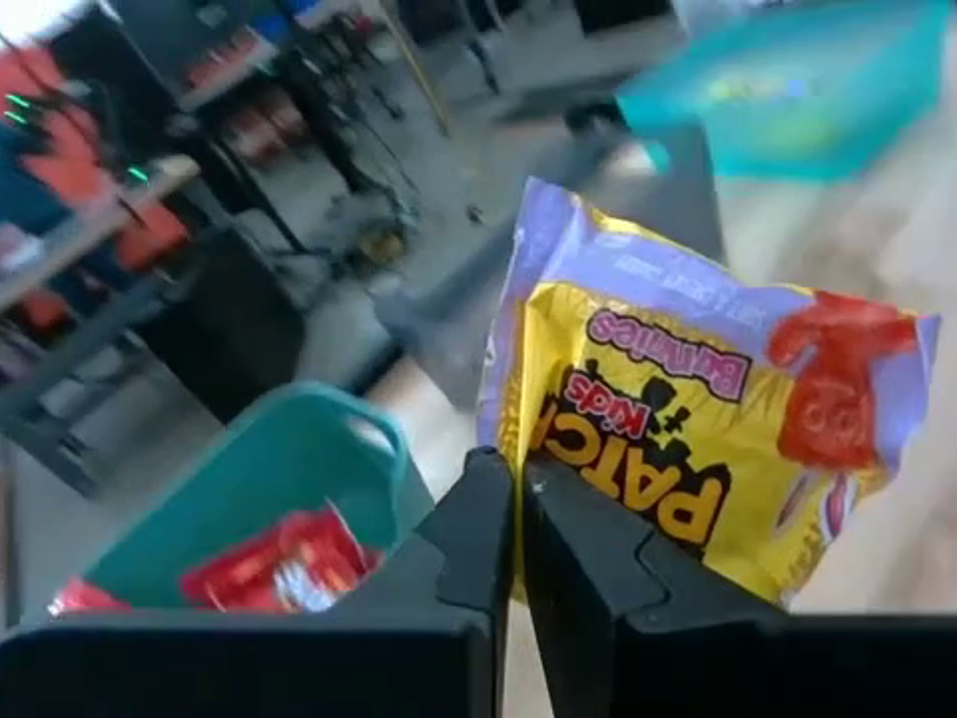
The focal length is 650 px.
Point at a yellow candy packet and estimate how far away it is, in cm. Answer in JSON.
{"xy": [712, 431], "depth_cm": 10.2}
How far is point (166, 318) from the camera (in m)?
2.250
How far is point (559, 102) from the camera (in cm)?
356.7
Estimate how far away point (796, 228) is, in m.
0.387
